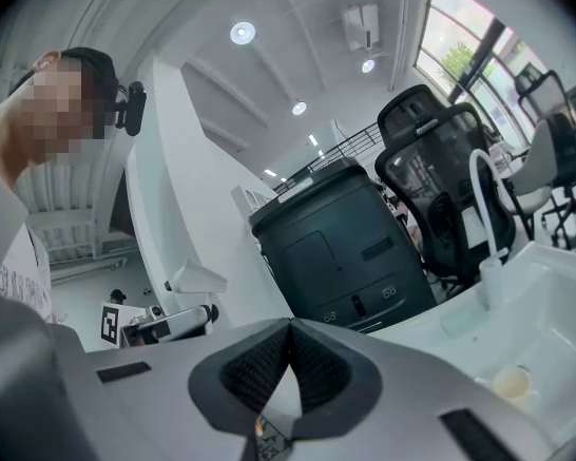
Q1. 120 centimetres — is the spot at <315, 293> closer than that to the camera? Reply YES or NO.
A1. YES.

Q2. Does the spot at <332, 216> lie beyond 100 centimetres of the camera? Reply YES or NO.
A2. NO.

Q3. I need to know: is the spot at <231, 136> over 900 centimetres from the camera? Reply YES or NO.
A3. NO.

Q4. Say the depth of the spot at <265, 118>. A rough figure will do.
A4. Around 474 centimetres.

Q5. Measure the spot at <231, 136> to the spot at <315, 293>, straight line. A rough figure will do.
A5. Around 583 centimetres.

